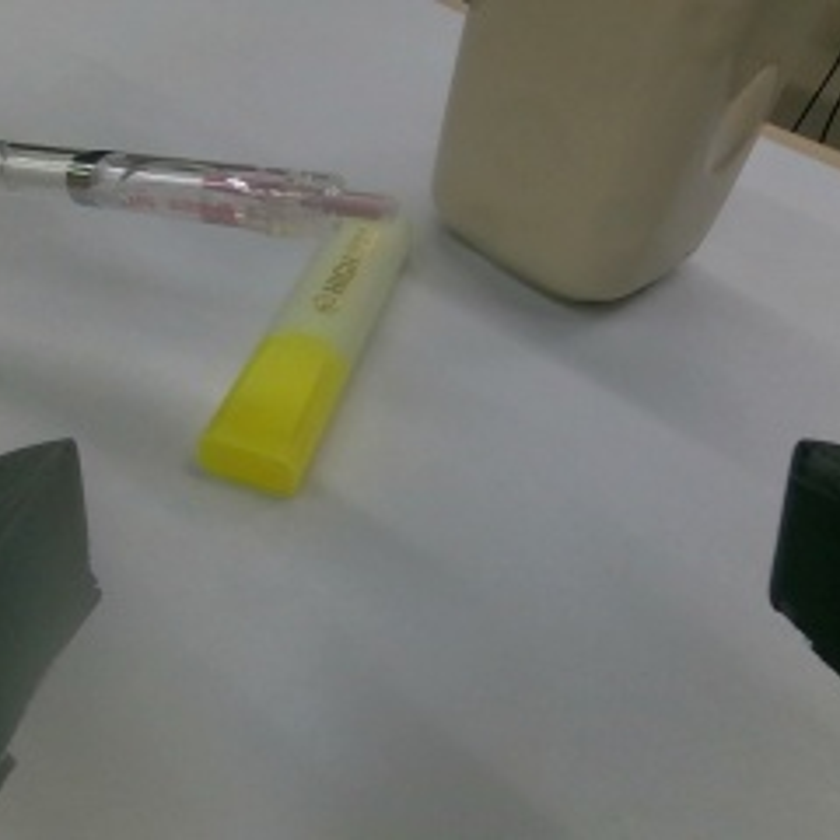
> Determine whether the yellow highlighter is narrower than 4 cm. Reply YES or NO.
YES
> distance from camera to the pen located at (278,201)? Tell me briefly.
Depth: 15.6 cm.
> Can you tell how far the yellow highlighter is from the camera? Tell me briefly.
I'd estimate 16.3 cm.
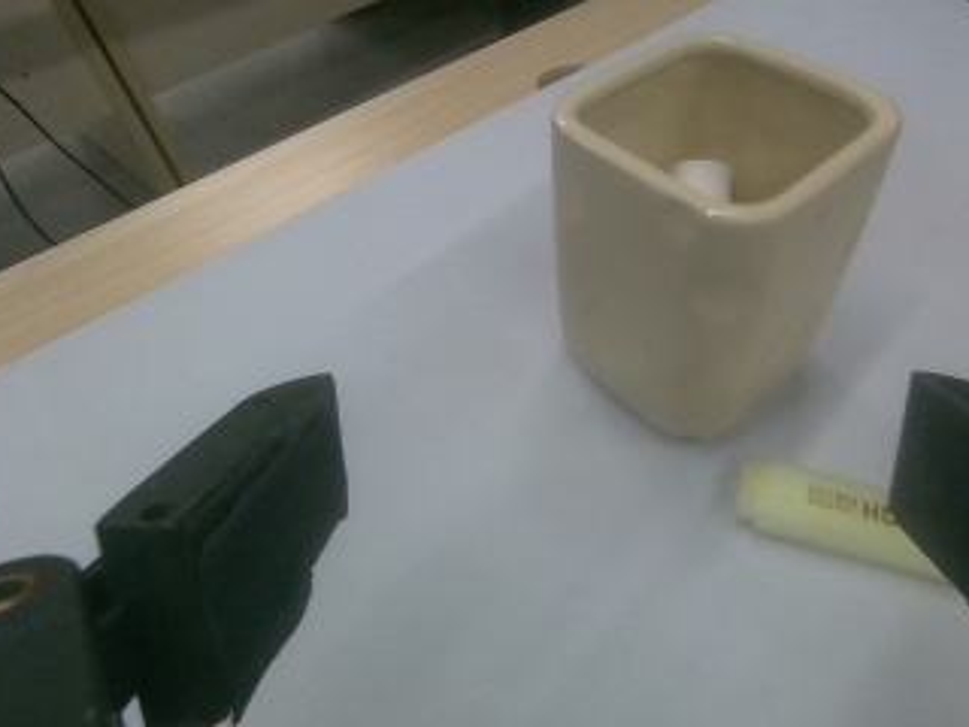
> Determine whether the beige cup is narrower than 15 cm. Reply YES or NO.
YES
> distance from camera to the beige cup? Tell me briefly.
Depth: 17.4 cm.
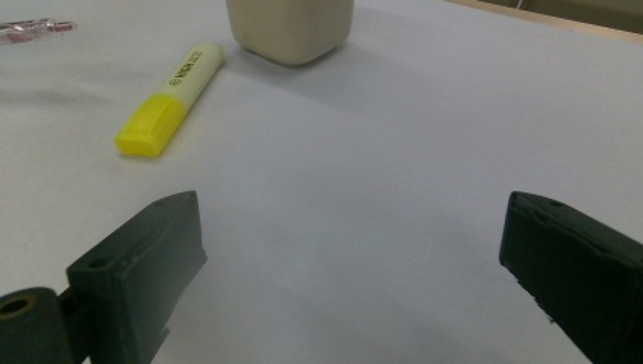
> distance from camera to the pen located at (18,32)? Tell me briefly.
Depth: 28.6 cm.
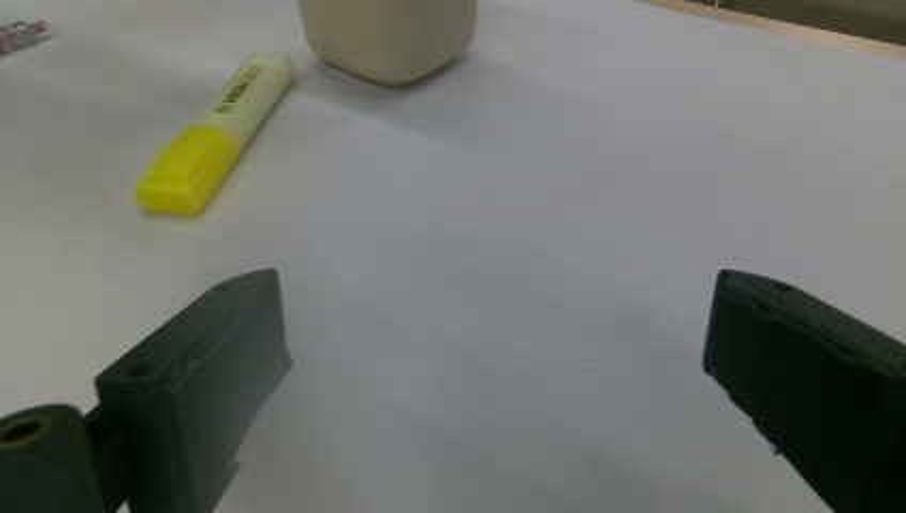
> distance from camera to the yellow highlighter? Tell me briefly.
Depth: 17.1 cm.
